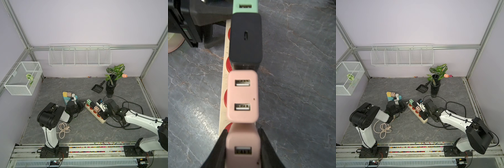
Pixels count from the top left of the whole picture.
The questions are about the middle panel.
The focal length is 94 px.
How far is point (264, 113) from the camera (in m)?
0.17
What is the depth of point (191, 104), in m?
0.20
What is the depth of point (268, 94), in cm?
18.2
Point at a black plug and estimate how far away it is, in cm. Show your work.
Location: (245, 37)
Edges: (245, 69), (246, 12)
Apparent size = √((246 − 245)² + (69 − 12)²) = 57 px
Actual size ≈ 4.8 cm
Distance from the camera = focal length × actual size / apparent size = 94 × 4.8 / 57 = 7.9 cm
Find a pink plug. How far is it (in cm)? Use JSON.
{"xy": [243, 149], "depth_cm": 6.8}
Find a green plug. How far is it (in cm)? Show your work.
Location: (244, 6)
Edges: (232, 7), (257, 7)
Apparent size = 257 − 232 = 25 px
Actual size ≈ 2.5 cm
Distance from the camera = focal length × actual size / apparent size = 94 × 2.5 / 25 = 9.4 cm
